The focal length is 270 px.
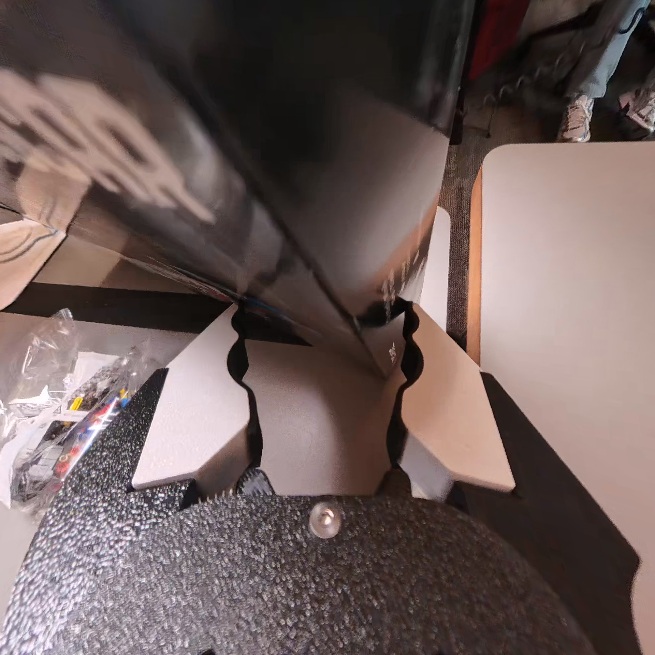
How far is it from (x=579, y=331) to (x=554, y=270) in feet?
0.150

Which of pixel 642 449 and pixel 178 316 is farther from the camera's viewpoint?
pixel 178 316

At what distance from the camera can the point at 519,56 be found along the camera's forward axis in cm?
149.9

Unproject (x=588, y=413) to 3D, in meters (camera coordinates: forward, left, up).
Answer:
(0.151, -0.144, -0.047)

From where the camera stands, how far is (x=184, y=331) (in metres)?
0.300

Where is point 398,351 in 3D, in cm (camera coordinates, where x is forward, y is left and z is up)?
(21.7, -5.6, -1.9)

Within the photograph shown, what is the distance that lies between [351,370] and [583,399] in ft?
0.510

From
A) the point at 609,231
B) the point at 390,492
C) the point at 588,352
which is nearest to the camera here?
the point at 390,492

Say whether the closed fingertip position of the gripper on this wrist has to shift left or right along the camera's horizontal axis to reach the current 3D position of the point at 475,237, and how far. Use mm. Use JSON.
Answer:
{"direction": "right", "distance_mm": 120}

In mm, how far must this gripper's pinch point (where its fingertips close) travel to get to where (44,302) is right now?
421

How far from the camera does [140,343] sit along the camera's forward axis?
0.303 metres

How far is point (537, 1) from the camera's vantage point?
157.6 centimetres

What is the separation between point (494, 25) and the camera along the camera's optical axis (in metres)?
1.314

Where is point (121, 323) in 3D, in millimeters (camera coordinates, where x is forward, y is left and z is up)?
(320, 239, 4)

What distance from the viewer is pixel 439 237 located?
295 millimetres

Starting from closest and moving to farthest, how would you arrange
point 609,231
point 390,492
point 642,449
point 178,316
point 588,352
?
point 390,492 → point 642,449 → point 588,352 → point 609,231 → point 178,316

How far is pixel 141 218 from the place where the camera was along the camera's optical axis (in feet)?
0.256

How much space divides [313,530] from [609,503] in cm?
17.3

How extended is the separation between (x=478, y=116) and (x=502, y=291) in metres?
1.708

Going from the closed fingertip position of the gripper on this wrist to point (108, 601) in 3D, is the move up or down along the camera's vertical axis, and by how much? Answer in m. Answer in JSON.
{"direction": "down", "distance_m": 0.055}

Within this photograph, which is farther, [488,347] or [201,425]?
[488,347]

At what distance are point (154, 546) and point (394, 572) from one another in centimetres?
4.0

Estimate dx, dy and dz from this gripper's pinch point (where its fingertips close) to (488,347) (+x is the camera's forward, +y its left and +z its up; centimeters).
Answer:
(2.2, -10.2, -2.7)

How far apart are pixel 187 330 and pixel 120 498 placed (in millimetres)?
270

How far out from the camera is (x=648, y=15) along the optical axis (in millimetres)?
1193

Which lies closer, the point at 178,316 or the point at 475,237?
the point at 475,237

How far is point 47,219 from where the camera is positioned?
0.496 feet
